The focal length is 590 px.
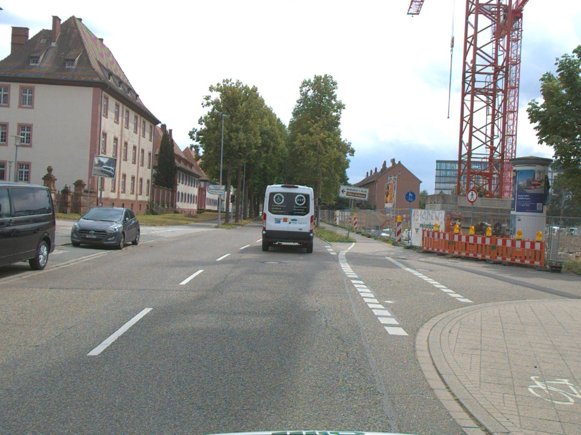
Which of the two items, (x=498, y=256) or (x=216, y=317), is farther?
(x=498, y=256)

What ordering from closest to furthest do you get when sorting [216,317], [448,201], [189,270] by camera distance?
[216,317] → [189,270] → [448,201]

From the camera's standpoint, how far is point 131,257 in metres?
18.2

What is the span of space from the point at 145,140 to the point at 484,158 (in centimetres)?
4842

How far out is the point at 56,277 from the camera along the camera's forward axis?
12586 millimetres

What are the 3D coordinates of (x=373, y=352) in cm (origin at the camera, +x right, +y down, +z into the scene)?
(93, 143, 654)

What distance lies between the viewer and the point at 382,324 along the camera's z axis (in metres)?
8.12

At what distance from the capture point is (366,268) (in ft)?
55.4

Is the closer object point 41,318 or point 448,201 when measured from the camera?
point 41,318

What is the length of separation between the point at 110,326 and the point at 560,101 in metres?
20.7

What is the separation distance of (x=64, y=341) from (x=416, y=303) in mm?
6127

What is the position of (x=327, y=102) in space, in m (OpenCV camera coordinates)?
(4.31, -12.94, 68.77)

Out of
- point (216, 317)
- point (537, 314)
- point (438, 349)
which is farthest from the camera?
point (537, 314)

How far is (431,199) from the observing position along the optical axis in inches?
1352

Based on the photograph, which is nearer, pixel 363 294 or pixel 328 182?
pixel 363 294

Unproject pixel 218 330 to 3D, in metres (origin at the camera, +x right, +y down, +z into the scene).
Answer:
(-0.92, 1.37, 7.46)

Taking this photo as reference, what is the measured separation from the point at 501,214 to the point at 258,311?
1893cm

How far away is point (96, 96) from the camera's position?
53.1 meters

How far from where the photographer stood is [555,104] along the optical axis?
23.6 metres

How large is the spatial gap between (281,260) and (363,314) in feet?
31.4

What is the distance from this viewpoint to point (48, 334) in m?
7.04

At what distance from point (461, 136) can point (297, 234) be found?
17.1 m

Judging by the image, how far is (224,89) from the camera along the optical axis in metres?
51.8
